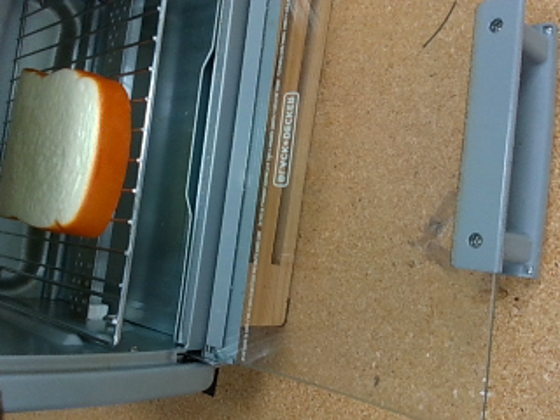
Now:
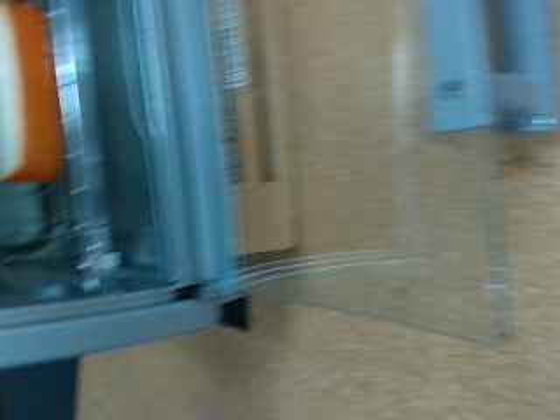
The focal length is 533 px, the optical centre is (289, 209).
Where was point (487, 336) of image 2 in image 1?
out of view
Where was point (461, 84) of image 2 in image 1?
[481, 237]
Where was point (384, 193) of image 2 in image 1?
[377, 293]
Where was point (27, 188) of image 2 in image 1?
[18, 226]
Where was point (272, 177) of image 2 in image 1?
[276, 261]
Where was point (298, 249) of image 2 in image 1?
[286, 327]
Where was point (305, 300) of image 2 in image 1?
[285, 374]
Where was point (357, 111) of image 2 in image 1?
[363, 220]
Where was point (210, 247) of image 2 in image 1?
[222, 318]
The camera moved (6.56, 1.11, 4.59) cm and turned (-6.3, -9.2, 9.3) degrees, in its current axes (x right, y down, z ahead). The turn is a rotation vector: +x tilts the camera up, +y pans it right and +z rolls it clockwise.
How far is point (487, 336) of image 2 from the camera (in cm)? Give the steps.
Same point in image 1: out of view, so can't triangulate
Depth by eye ≈ 24.9 cm
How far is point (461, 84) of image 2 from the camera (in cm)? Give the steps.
Same point in image 1: (481, 237)
Lens distortion: small
With the camera's turn undone = (481, 237) rotated by (6.3, 9.2, -9.3) degrees = (582, 137)
Shift in x = 582 - 461 = 121 px
Pixels from centre = 582 - 289 = 293 px
Depth = (focal length · move right - pixels from centre · move ahead) / shift = (533 · 6.56 - 293 · 4.59) / 121 = (3496.48 - 1344.87) / 121 = 2151.61 / 121 = 17.8 cm
